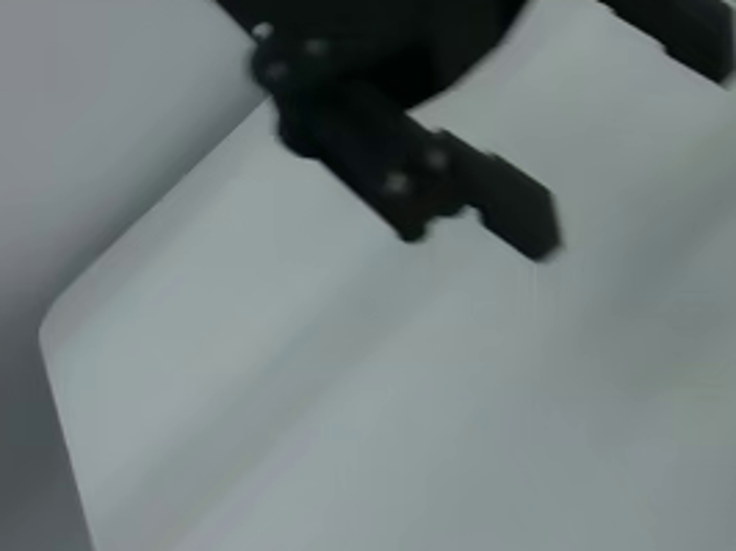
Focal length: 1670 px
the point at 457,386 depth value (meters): 0.619
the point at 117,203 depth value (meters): 0.964
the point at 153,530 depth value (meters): 0.700
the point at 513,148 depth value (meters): 0.717
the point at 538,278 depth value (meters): 0.632
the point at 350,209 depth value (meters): 0.784
